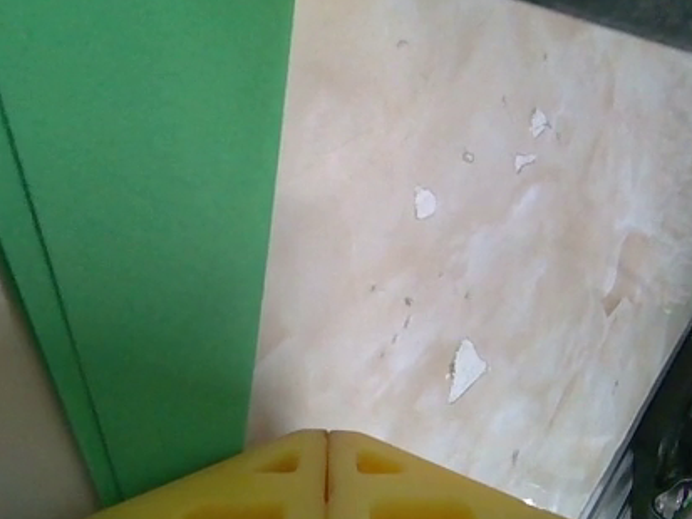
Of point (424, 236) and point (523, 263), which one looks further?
point (523, 263)

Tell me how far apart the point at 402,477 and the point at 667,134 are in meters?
0.20

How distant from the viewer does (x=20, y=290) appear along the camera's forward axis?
0.203 feet

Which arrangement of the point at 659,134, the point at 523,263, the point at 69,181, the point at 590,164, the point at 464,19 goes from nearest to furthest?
the point at 69,181 → the point at 464,19 → the point at 523,263 → the point at 590,164 → the point at 659,134

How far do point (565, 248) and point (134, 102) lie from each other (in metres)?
0.13

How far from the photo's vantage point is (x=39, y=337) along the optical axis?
0.211ft

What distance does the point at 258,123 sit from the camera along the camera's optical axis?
8.2 cm

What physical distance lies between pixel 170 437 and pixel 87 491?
1.1 cm

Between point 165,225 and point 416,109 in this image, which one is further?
point 416,109

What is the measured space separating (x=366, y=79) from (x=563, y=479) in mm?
158

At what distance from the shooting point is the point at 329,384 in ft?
0.34

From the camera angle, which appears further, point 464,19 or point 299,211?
point 464,19

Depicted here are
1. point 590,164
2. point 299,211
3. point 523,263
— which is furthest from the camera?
point 590,164

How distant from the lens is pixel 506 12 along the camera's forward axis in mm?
128

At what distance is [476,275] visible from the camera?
137 mm

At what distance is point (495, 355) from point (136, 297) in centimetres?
9.9

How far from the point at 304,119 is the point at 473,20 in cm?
4.8

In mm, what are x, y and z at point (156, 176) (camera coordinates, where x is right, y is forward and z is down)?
(-21, 72, -9)

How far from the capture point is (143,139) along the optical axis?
7.0cm

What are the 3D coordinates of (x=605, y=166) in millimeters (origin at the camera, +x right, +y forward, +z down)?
(74, 188, -26)

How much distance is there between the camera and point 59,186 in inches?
2.49

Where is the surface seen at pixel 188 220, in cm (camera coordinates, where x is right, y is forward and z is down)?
(-1.8, 7.7, -0.5)

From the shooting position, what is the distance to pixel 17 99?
58mm
